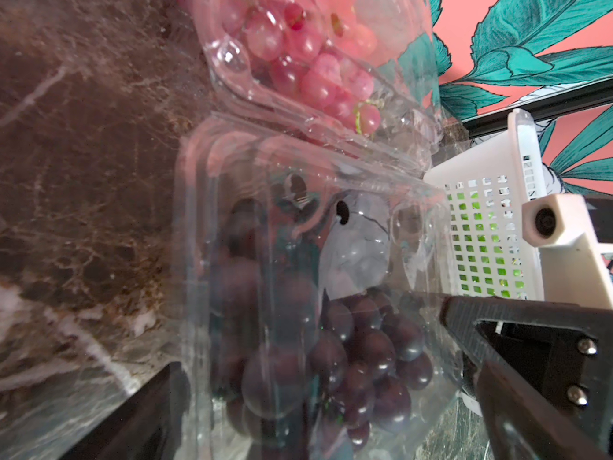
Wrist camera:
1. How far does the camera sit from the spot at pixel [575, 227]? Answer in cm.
15.5 cm
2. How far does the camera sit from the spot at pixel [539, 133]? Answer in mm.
512 mm
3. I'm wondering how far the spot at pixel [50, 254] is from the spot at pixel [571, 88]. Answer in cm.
68.0 cm
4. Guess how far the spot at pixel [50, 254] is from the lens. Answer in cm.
10.8 cm
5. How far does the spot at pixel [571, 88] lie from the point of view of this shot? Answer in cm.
45.4 cm
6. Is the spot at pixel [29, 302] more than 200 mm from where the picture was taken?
no
